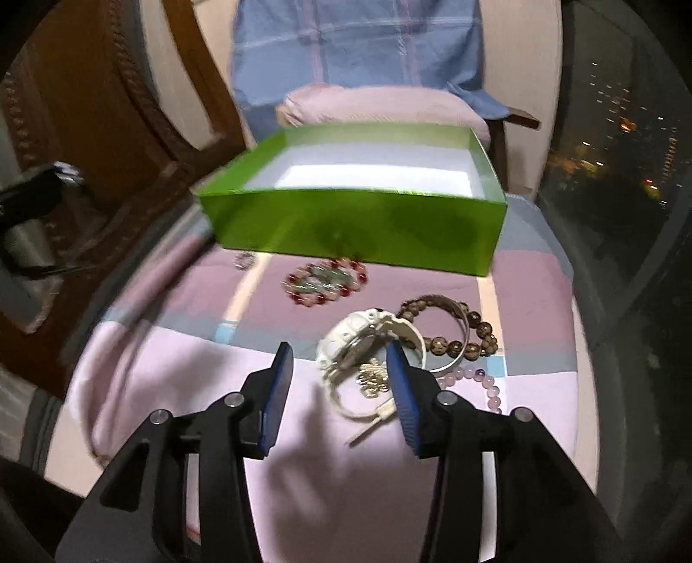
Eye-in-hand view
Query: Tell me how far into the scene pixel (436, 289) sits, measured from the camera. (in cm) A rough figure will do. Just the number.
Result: 21
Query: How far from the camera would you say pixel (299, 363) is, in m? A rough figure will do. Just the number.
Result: 0.18
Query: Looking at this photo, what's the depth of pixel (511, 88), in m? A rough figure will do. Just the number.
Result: 0.67
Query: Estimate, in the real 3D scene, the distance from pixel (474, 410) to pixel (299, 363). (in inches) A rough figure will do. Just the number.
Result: 5
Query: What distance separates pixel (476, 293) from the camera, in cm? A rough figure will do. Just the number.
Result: 20
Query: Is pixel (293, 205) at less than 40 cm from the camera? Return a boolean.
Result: True
